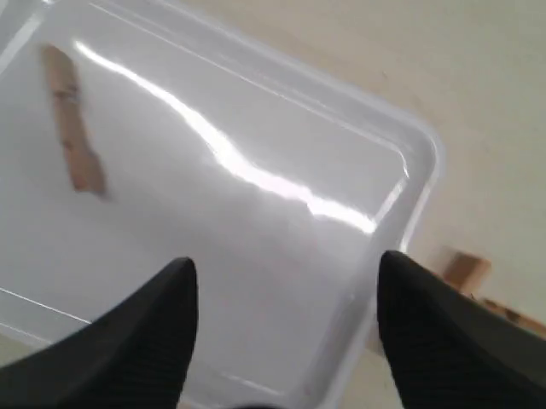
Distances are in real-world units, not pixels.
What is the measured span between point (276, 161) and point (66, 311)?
137 mm

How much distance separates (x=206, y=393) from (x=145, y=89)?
16.9 cm

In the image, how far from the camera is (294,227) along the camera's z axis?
0.236m

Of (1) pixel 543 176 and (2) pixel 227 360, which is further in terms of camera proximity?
(1) pixel 543 176

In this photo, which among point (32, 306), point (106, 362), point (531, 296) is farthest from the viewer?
point (531, 296)

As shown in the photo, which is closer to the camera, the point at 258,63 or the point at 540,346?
the point at 540,346

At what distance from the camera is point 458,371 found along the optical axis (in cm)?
7.3

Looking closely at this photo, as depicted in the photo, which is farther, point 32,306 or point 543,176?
point 543,176

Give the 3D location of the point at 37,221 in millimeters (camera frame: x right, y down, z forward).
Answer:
(-123, 18, 222)

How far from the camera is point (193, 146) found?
0.232 metres

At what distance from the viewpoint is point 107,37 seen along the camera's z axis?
23.0cm

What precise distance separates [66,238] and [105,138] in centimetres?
5.7

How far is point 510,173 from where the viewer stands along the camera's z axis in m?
0.251

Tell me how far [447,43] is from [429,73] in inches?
0.84

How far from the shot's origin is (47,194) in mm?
223

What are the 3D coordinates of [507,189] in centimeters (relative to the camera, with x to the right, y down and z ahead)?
(13.9, 0.1, 25.0)

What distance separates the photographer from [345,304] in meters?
0.237

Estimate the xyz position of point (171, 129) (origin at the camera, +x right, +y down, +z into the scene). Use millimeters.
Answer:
(-55, -32, 231)

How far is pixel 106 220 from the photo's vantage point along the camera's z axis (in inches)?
8.90

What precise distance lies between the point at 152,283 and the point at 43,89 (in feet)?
0.570

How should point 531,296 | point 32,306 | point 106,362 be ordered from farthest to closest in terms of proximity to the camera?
1. point 531,296
2. point 32,306
3. point 106,362

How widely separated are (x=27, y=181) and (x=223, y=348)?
137 millimetres

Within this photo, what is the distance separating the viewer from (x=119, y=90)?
0.229m
